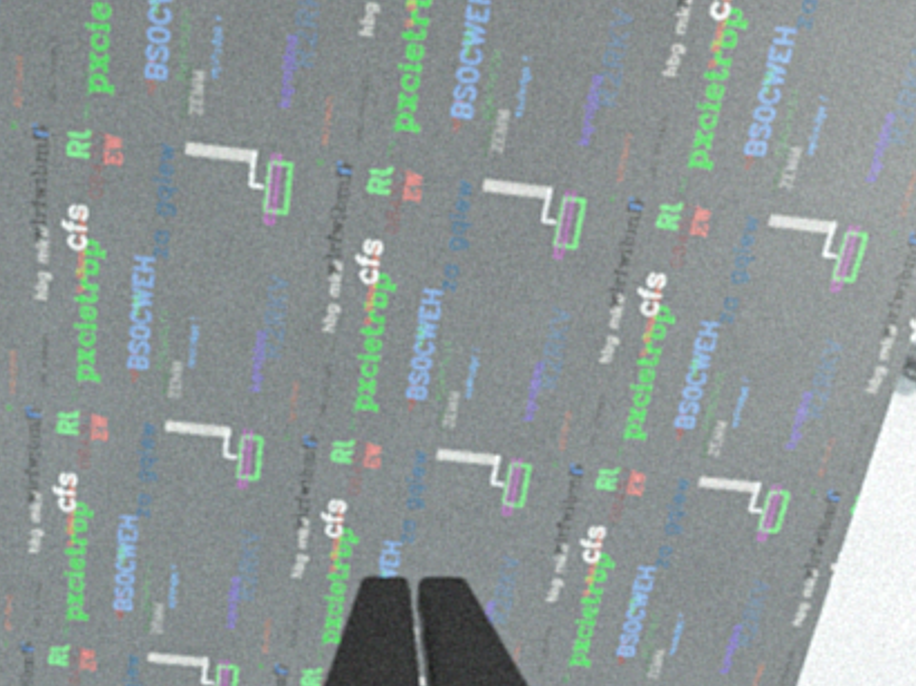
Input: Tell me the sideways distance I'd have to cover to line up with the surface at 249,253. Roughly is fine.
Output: left 3 cm
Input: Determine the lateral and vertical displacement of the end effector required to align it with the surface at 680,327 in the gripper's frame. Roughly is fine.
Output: right 6 cm, up 1 cm
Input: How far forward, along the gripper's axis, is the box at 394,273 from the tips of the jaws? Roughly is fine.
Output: 9 cm
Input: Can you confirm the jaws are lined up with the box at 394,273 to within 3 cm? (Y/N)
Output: Y
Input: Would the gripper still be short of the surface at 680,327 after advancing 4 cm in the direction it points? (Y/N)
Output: Y
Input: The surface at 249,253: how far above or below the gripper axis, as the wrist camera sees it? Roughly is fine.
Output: up 2 cm
